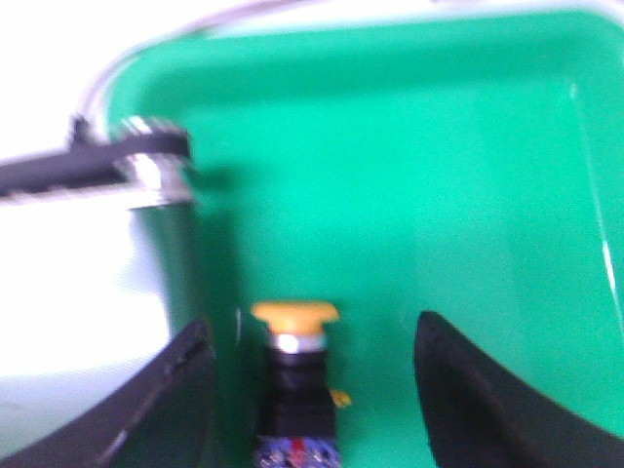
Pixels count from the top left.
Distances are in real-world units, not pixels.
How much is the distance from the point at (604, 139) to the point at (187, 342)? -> Looks like 23.9 cm.
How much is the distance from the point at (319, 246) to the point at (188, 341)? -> Looks like 14.4 cm.
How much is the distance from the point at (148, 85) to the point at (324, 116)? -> Looks like 8.6 cm.
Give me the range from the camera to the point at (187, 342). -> 9.9 cm from the camera.
